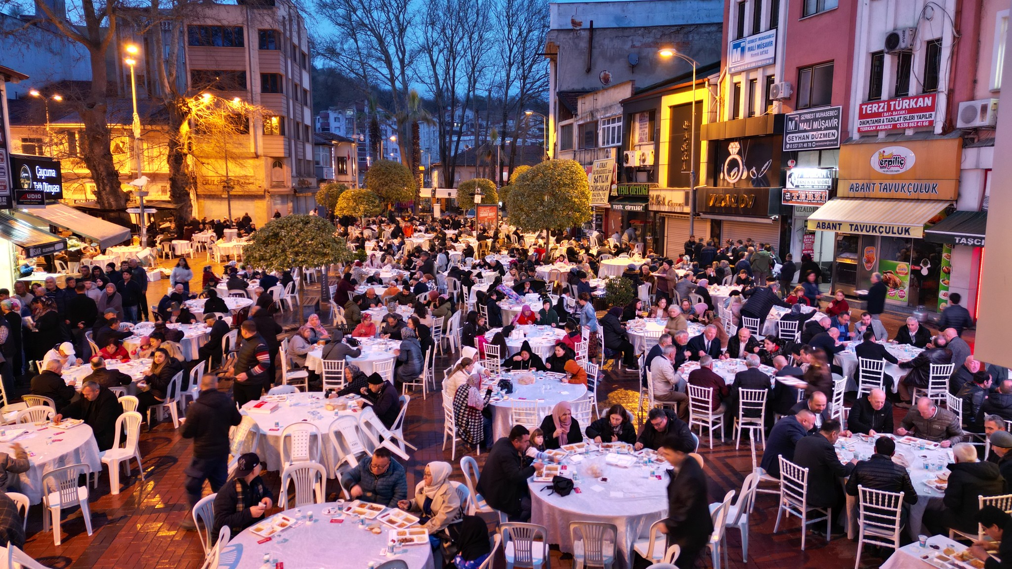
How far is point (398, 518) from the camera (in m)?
5.492
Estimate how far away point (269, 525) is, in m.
5.375
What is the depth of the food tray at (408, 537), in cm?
520.7
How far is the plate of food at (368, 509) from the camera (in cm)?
566.0
